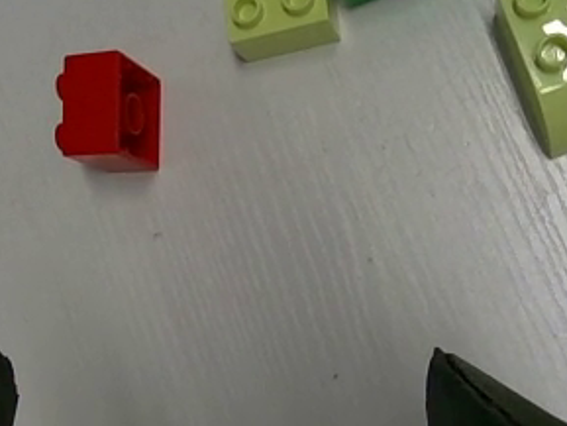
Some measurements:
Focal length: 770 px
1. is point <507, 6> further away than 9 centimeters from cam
yes
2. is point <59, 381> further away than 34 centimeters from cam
no
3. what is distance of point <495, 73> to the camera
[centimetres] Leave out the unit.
23.7
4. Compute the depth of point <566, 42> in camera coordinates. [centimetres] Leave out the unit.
21.2
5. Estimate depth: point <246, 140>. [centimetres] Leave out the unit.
25.5
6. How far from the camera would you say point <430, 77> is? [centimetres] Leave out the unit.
24.2
